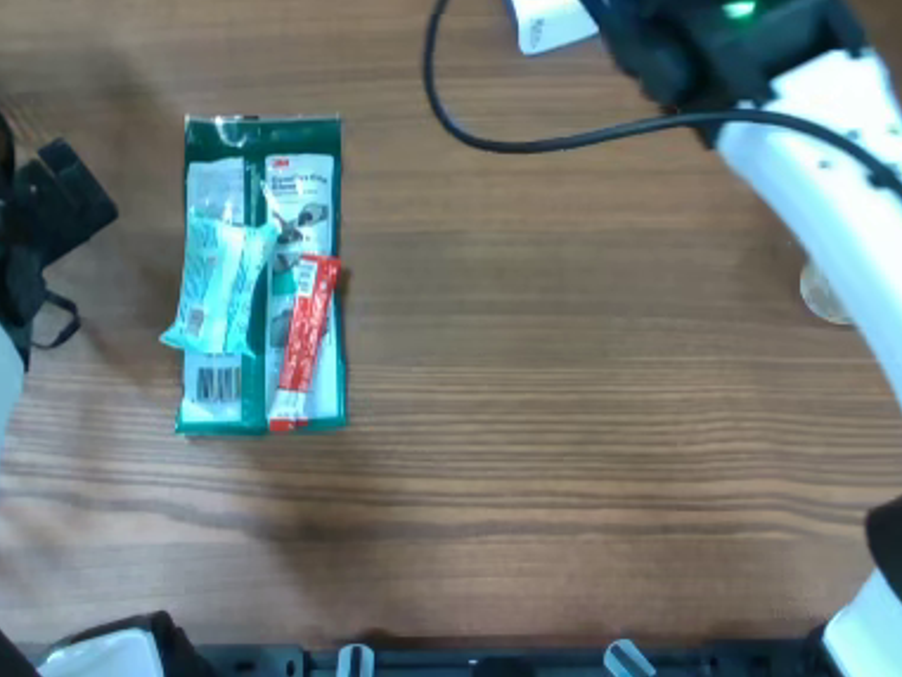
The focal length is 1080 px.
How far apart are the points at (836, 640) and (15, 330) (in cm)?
51.7
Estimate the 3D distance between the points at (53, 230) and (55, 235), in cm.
0.4
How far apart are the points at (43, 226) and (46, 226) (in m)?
0.002
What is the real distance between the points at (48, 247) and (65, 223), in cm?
2.0
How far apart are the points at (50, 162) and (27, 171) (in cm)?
3.0
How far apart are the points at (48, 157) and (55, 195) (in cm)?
3.5
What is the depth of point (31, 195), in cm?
73.1
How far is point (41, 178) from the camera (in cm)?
73.0
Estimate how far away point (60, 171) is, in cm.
75.7
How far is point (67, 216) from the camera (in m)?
0.741
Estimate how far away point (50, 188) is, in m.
0.733
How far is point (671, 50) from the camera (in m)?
0.481
